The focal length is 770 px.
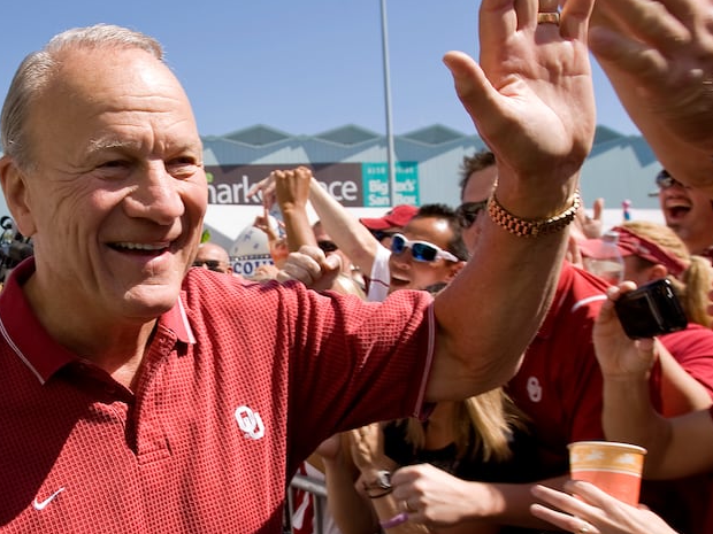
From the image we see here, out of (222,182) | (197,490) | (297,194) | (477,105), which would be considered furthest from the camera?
(222,182)

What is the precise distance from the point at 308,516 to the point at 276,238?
297 cm

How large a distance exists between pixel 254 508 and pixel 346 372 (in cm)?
36

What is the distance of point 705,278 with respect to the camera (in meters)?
3.05

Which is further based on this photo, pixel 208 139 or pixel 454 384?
pixel 208 139

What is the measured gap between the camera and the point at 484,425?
237 centimetres

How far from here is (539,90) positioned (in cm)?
145

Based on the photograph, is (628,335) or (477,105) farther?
(628,335)

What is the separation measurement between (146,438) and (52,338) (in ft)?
0.95

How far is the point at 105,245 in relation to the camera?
1546 mm

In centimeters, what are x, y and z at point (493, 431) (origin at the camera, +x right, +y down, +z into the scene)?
(42, 50, 238)

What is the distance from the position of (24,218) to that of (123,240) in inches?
12.2

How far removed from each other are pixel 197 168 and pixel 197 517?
734 millimetres

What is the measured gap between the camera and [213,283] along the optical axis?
191cm

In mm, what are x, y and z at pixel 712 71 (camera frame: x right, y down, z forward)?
(509, -280, 1116)

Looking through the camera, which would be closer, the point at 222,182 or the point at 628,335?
the point at 628,335

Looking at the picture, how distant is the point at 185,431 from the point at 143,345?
23 centimetres

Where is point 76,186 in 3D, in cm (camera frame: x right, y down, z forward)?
(-56, -16, 152)

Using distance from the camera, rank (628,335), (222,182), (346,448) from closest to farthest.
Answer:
(628,335)
(346,448)
(222,182)

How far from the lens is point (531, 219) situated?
1.45 metres

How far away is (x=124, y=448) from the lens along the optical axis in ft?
5.04

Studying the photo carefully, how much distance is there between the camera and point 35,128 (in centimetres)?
157

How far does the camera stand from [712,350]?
254 centimetres
